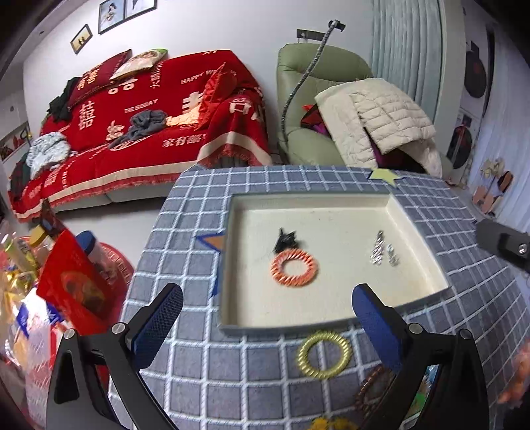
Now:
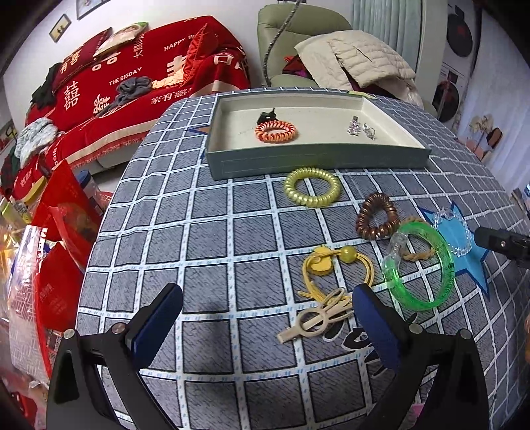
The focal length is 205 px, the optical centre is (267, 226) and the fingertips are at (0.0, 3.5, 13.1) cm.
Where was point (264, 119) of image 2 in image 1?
[282, 244]
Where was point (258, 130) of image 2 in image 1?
[275, 266]
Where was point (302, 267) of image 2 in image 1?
out of view
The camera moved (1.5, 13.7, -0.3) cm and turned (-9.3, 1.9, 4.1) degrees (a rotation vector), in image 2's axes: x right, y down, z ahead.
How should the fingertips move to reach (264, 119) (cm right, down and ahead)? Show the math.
Same point in image 1: (282, 244)
Lens distortion: too large to triangulate
Depth ~ 26.8 cm
Right of the camera ~ -0.4 cm
Down from the camera ~ -15.5 cm
Offset = (right, down, depth) - fingertips = (-0.4, -15.5, 26.8) - (0.0, 3.5, 13.1) = (-0.4, -19.0, 13.7) cm
Between the fingers? no
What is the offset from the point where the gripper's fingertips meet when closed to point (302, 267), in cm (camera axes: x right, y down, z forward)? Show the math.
Same point in image 1: out of view, so can't triangulate
Depth ~ 14.2 cm
Right of the camera = (x - centre x) * depth / focal length = (302 - 267) * 14.2 / 205 = 2.4 cm
Down from the camera = (y - centre y) * depth / focal length = (267 - 226) * 14.2 / 205 = 2.8 cm
Offset = (right, down, depth) - fingertips = (2.4, 2.8, 14.2) - (0.0, 3.5, 13.1) = (2.4, -0.7, 1.1) cm
Between the fingers? maybe
